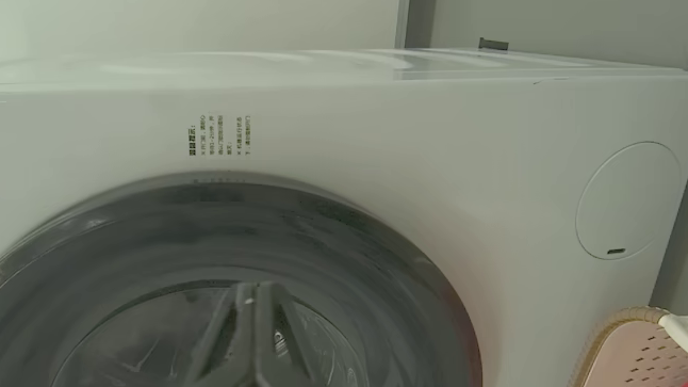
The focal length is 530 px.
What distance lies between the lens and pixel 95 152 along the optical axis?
0.383 meters

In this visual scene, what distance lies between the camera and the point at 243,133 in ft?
1.346

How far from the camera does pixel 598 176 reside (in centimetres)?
50.2

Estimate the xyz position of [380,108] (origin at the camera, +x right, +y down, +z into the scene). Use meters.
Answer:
(0.027, -0.065, 0.436)

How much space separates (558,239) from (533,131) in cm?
10.5

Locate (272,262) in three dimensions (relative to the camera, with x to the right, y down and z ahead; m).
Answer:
(-0.058, 0.055, 0.418)

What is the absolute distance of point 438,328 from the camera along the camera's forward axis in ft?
1.505

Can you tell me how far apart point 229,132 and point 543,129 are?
263 mm

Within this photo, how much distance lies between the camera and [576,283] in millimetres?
522

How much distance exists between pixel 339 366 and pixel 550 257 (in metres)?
0.219

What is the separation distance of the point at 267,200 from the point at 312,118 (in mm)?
76

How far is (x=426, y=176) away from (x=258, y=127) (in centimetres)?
14.6

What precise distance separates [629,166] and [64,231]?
1.574 ft

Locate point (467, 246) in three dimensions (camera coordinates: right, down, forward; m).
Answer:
(0.108, 0.048, 0.481)

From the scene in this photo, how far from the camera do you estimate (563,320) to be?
52.7cm

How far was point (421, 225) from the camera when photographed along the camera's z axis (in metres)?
0.465

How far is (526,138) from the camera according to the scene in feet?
1.557

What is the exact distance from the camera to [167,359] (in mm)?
466
